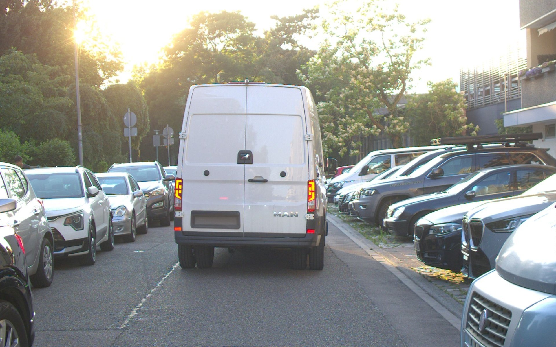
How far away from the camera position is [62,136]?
44.8 metres

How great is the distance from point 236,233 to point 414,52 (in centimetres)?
5224

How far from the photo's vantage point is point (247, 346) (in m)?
8.32

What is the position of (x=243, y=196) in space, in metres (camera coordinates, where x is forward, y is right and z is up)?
(12.97, -0.42, -0.35)

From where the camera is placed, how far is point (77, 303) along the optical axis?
10.8m

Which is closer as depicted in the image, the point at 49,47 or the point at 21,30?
the point at 21,30

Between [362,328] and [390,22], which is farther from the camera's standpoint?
[390,22]

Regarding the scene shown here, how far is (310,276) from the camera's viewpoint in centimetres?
1349

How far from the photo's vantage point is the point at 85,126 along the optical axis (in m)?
46.4

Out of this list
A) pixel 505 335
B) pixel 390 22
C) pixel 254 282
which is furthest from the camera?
pixel 390 22

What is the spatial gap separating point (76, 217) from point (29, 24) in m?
39.1

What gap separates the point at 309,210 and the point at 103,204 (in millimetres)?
4339

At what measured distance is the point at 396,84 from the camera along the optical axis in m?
65.0

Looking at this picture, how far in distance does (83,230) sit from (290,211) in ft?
11.3

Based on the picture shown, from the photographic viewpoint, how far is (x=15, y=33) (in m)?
50.7

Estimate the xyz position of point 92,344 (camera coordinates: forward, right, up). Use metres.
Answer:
(8.47, -1.57, -1.48)

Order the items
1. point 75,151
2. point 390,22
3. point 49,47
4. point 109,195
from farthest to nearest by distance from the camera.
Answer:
point 390,22 → point 49,47 → point 75,151 → point 109,195

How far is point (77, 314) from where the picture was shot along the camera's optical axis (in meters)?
10.1

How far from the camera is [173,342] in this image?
8551mm

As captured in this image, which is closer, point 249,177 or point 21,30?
point 249,177

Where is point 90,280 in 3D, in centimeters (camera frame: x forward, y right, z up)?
(1319, -247, -146)

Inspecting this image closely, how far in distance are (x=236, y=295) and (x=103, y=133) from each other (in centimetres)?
3578

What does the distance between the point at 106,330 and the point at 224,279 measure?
3949 millimetres
